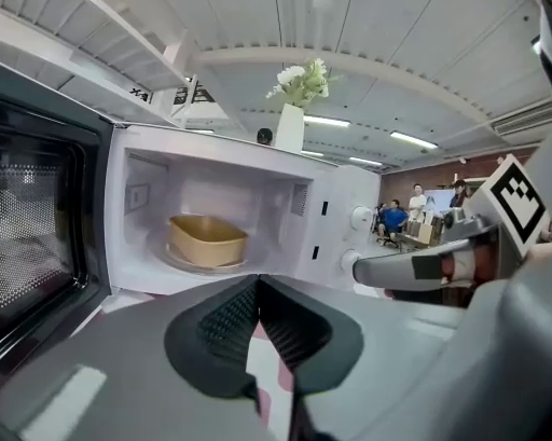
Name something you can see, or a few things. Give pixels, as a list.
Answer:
- tan container (207, 238)

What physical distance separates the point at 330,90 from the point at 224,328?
10.597 feet

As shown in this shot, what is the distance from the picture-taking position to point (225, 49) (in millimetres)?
1445

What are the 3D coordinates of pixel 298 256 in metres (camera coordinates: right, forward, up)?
(0.038, 0.279, -0.061)

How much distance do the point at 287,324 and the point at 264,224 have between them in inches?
14.47

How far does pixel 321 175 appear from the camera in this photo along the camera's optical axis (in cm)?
25.2

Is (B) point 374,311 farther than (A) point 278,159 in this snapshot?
No

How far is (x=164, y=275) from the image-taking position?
20.5 centimetres

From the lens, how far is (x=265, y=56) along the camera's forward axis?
1462 millimetres

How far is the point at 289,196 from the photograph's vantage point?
32.1cm

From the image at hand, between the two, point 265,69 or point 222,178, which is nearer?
point 222,178

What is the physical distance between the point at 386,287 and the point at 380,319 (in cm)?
9.6

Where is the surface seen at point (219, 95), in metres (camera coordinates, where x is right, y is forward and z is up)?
(-1.044, 2.415, 2.353)

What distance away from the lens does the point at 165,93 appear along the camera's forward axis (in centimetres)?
118.5

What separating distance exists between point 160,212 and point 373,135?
4474 mm

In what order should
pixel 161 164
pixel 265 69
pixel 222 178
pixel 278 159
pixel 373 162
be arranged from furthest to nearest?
1. pixel 373 162
2. pixel 265 69
3. pixel 222 178
4. pixel 161 164
5. pixel 278 159

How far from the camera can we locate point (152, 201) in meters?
0.335

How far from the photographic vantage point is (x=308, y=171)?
0.794 feet
